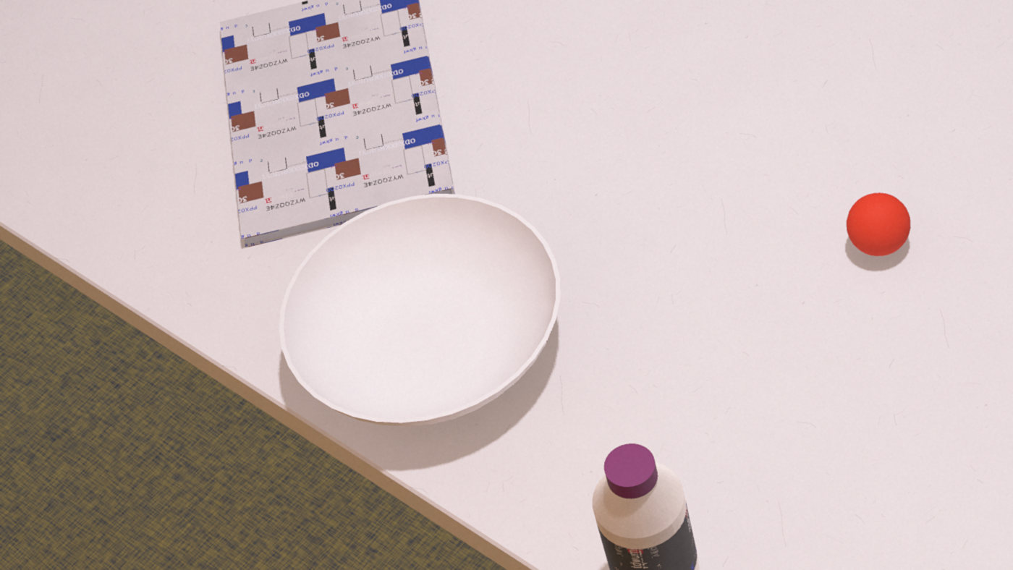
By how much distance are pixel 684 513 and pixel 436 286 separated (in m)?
0.31

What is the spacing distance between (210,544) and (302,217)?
807mm

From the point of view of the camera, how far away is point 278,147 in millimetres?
1632

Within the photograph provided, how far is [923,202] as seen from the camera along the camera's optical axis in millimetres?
1503

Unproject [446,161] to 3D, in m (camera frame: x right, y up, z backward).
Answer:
(-0.044, 0.090, -1.592)

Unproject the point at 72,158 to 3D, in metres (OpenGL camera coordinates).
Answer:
(-0.333, 0.097, -1.680)

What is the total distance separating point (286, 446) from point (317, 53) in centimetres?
77.2

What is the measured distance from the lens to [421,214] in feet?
5.03

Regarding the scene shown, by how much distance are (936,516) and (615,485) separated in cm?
22.1

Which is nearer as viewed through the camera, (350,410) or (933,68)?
(350,410)

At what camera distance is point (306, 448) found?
2360mm

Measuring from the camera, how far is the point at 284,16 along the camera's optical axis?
1.72 meters

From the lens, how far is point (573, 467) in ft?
4.66

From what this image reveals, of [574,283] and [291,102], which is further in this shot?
[291,102]

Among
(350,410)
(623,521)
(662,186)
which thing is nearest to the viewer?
(623,521)

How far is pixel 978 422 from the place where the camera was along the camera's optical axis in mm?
1386

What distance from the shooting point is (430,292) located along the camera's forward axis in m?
1.53
